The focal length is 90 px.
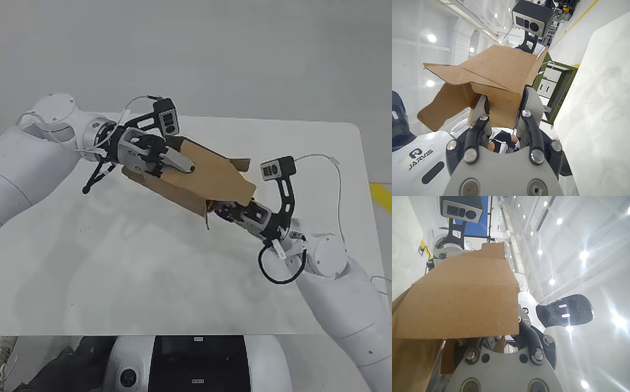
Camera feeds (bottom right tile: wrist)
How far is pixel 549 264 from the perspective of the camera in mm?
4316

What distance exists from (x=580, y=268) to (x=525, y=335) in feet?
14.209

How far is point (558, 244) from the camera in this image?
12.632ft

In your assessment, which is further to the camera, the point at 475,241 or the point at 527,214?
the point at 527,214

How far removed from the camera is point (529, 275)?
218.39 inches

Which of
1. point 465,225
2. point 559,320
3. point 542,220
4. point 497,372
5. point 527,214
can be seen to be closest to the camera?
point 497,372

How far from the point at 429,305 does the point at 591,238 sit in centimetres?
447.2

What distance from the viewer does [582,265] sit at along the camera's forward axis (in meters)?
3.124

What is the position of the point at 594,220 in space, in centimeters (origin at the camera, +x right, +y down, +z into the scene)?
(295.4, -248.3, 255.6)

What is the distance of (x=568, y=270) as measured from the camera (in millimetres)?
3621

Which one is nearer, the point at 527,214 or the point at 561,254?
the point at 561,254

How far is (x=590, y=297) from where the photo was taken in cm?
291.8

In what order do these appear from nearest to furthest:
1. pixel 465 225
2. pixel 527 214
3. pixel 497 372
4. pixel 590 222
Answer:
pixel 497 372 → pixel 465 225 → pixel 590 222 → pixel 527 214

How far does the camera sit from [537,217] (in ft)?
14.790

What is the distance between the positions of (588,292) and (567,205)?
3.621m

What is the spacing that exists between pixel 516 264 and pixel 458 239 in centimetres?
594.7

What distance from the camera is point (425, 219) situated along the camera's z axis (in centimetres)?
132.1

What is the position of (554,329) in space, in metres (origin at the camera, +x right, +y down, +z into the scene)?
(2.247, 1.563, 4.041)

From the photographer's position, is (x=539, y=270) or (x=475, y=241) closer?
(x=475, y=241)

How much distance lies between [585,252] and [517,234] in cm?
458.6

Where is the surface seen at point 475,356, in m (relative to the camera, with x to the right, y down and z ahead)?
(-0.019, 0.039, 0.055)

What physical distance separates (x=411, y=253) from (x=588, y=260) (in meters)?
4.365

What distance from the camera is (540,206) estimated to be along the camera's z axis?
13.814 ft
